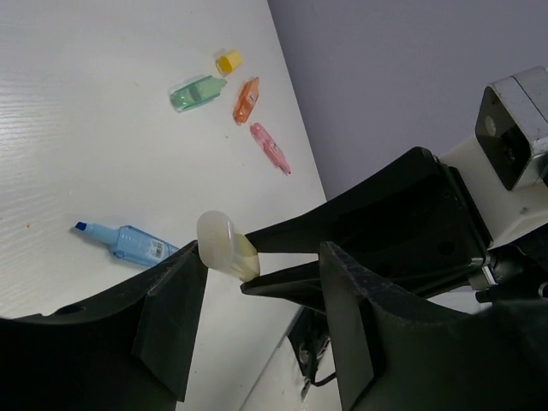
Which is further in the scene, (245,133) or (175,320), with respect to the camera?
(245,133)

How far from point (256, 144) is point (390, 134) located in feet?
1.134

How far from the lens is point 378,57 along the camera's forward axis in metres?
0.669

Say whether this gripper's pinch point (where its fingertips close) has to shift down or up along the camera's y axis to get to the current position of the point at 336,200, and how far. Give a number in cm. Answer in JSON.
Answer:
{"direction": "up", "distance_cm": 2.2}

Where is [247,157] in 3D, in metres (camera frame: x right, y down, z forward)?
(-0.040, -0.075, 0.472)

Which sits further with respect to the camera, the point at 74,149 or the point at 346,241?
the point at 74,149

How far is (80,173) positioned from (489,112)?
0.265 metres

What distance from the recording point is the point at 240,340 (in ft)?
1.251

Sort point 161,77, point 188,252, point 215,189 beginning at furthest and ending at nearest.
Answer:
point 215,189, point 161,77, point 188,252

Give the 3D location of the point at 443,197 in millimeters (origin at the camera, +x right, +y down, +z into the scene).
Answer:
(89, -7, 178)

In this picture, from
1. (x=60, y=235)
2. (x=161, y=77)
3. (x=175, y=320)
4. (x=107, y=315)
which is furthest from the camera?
(x=161, y=77)

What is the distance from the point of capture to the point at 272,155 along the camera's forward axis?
1.722 feet

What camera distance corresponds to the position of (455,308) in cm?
45.8

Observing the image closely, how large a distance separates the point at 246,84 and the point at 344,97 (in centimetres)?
29.6

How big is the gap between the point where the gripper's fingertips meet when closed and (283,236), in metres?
0.052

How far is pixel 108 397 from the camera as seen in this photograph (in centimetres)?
6.9

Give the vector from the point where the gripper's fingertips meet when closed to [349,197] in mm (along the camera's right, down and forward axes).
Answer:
(48, -24, 45)

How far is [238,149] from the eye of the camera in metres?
0.455

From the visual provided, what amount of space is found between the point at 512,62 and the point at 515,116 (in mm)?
592

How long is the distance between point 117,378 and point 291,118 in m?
0.620

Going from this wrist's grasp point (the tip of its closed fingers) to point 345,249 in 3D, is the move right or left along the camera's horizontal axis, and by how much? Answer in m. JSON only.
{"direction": "right", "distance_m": 0.048}

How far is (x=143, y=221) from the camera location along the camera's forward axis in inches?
11.52

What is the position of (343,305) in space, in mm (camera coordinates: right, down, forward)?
(21, 29, 103)

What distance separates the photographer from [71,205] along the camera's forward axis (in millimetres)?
239

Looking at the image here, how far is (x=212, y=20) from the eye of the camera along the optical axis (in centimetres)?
45.6

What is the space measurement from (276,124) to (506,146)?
1.493 feet

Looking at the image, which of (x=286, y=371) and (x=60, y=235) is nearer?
(x=60, y=235)
